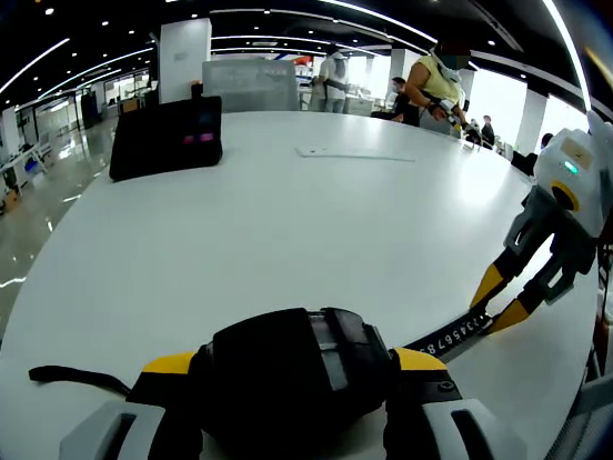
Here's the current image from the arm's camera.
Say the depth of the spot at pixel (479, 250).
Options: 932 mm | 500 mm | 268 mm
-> 268 mm
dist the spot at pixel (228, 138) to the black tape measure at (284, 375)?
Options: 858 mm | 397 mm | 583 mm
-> 583 mm
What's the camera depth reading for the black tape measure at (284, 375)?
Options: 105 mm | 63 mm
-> 63 mm
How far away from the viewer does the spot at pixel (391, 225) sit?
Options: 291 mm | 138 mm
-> 291 mm
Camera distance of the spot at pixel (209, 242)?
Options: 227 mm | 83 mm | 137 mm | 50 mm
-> 227 mm
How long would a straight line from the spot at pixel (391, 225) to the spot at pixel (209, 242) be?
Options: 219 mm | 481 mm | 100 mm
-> 219 mm
